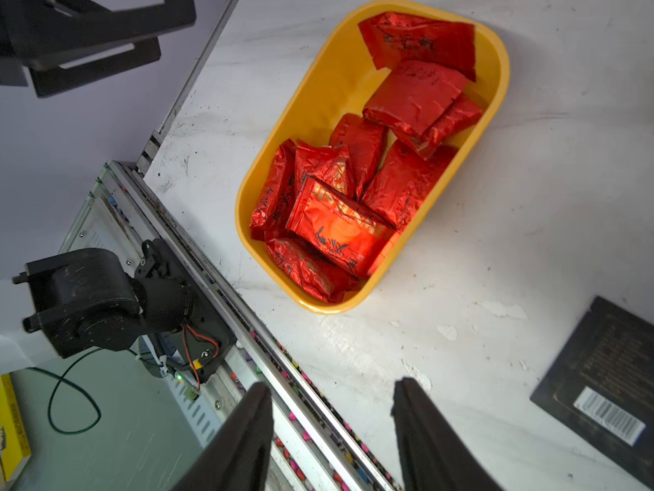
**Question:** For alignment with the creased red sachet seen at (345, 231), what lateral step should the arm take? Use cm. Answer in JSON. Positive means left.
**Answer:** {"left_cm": -1.2}

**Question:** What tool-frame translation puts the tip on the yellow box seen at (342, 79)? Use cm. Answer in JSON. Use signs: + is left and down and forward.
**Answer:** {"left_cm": -1.0, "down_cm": -9.2, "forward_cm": 26.4}

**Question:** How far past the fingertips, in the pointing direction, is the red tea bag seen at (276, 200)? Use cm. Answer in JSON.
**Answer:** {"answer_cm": 19.4}

